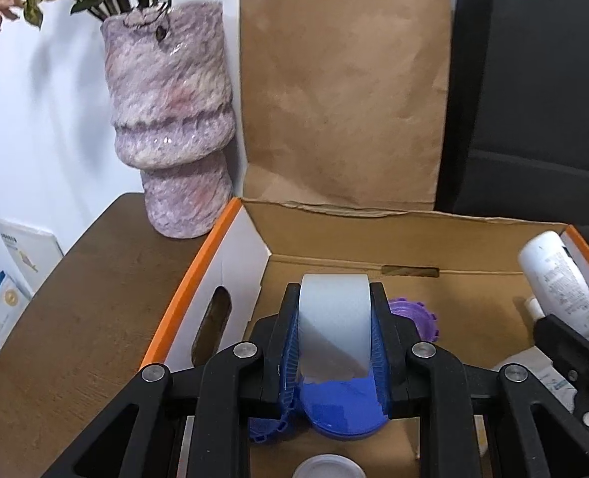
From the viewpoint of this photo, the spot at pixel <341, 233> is 0.265 m away.
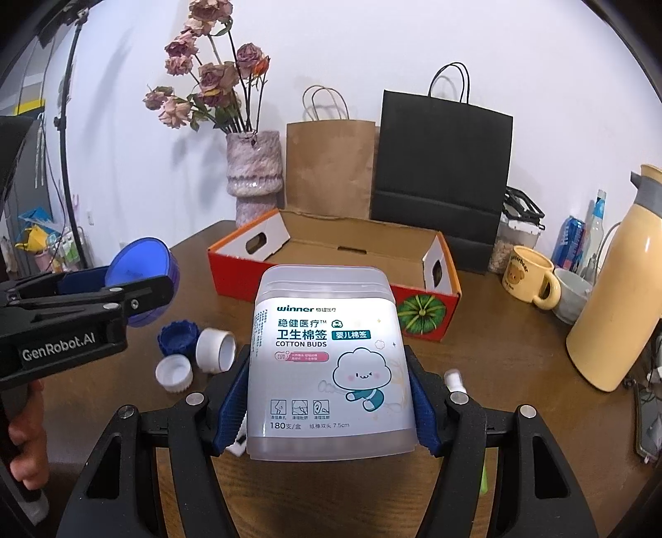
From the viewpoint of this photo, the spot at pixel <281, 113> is 0.509 m away.
